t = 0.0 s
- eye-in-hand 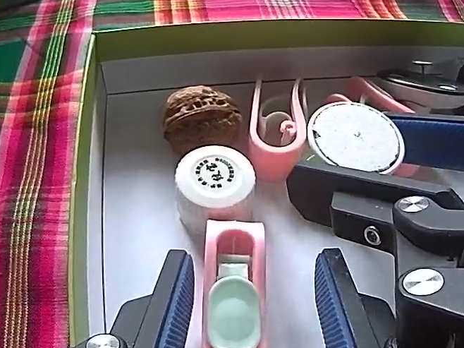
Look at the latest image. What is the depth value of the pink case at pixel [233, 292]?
Roughly 11.4 centimetres from the viewpoint.
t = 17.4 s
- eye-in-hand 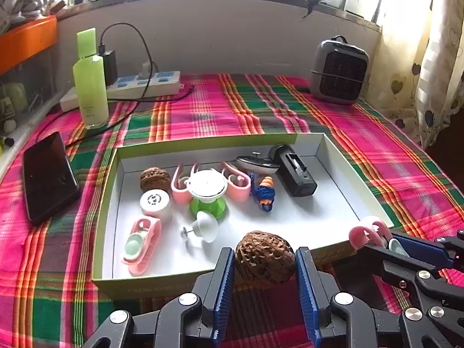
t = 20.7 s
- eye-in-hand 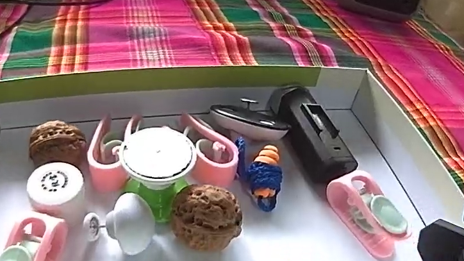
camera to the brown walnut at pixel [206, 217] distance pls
About 16.2 centimetres.
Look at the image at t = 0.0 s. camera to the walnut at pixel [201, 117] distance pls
15.6 centimetres.
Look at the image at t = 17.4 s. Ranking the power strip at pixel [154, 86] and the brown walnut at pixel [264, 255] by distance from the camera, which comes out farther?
The more distant is the power strip.
